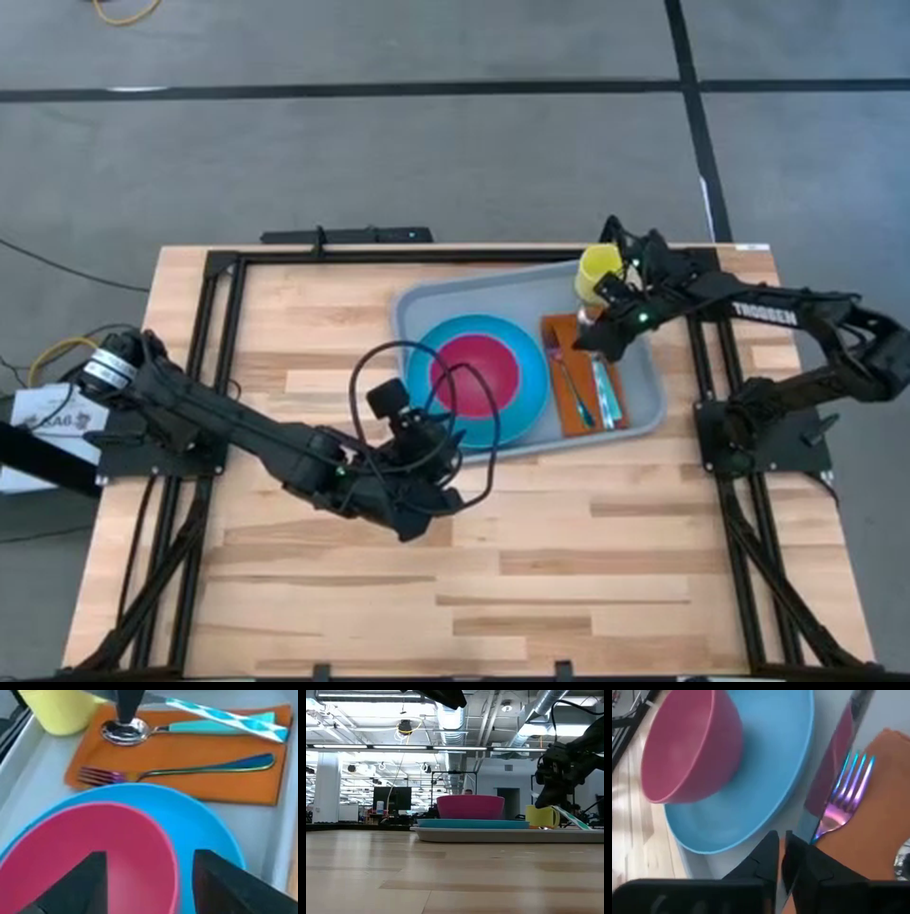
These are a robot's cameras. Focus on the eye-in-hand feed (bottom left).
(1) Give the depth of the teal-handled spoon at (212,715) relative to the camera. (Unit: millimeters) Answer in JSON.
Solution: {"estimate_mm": 442}
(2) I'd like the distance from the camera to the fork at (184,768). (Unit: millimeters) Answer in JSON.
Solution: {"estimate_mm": 429}
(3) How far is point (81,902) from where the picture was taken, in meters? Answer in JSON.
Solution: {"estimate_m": 0.074}
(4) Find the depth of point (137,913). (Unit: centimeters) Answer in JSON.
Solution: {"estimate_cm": 31.1}
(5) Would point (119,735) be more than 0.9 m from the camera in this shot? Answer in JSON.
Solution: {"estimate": false}
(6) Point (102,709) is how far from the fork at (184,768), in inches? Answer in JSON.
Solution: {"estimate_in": 6.6}
